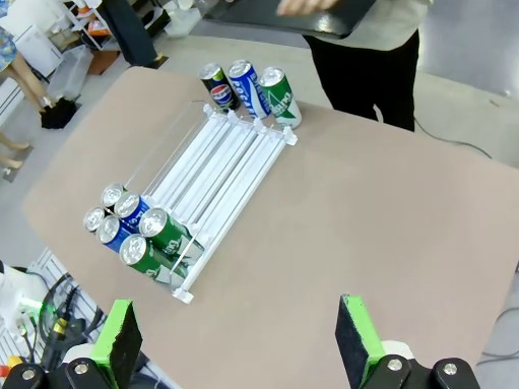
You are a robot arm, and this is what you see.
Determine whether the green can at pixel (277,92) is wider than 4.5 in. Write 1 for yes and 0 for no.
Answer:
0
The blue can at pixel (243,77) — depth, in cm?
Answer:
69.5
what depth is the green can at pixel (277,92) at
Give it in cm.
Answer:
66.5
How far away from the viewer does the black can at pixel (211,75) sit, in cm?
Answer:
75.4
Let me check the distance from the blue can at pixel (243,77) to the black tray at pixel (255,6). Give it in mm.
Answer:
224
